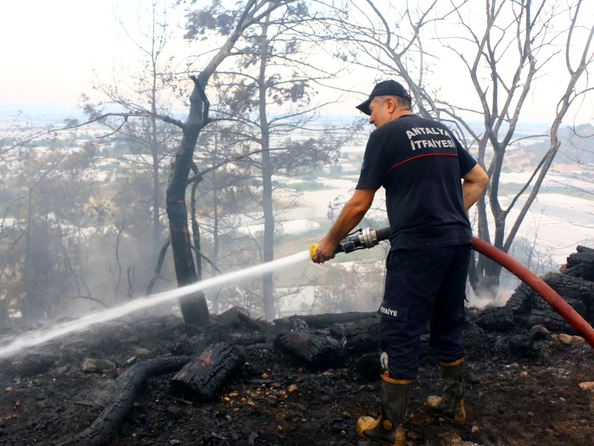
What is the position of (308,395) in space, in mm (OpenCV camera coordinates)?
(86, 1394, 2907)

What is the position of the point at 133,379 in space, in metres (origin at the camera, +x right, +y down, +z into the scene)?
(-1.36, 1.30, 2.92)

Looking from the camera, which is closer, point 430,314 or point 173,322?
point 430,314

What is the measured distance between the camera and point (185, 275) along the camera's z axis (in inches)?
230

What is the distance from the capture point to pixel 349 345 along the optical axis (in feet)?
11.6

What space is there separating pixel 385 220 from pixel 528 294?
17.7m

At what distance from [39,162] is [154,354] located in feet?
57.7

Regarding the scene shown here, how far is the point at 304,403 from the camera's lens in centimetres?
280

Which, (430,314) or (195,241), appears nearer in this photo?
(430,314)

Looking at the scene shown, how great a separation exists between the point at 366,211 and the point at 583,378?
92.3 inches

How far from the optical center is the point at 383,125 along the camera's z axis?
2.27 m

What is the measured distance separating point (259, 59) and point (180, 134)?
16.5ft

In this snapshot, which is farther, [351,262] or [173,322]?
[351,262]

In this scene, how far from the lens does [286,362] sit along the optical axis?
138 inches

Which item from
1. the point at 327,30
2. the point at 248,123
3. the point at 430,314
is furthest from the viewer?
the point at 248,123

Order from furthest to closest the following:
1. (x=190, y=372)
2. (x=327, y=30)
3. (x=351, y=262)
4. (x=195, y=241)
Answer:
(x=351, y=262) > (x=327, y=30) > (x=195, y=241) > (x=190, y=372)

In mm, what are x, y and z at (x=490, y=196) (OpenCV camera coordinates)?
(3553, -482, 6763)

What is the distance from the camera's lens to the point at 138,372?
3059mm

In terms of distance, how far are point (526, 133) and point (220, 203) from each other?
13025 millimetres

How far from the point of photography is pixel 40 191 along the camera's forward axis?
1699cm

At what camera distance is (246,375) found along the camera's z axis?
3192 millimetres

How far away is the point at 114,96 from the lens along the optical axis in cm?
1417

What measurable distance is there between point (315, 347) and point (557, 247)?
78.0 ft
